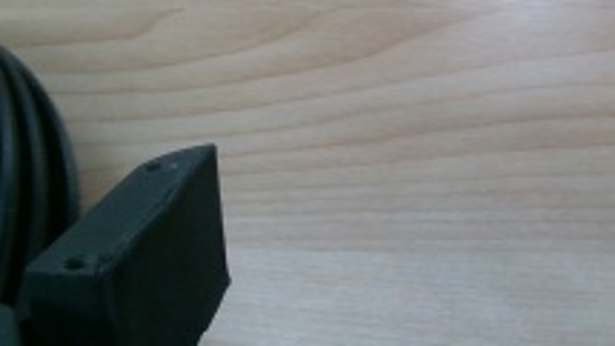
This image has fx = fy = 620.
From the viewpoint of this photo, the surface at (104, 127) is twenty centimetres away.
The estimated depth of the surface at (410, 210) from the camera is sixteen centimetres.
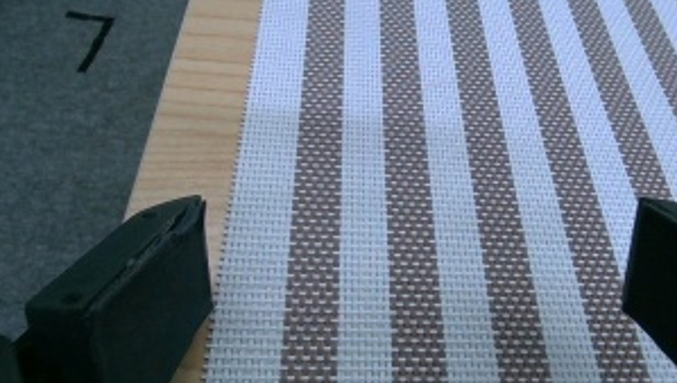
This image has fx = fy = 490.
From the viewpoint of this photo, the placemat at (460, 148) is thirteen centimetres away.
The estimated depth of the surface at (266, 227) from the camera is twelve centimetres.
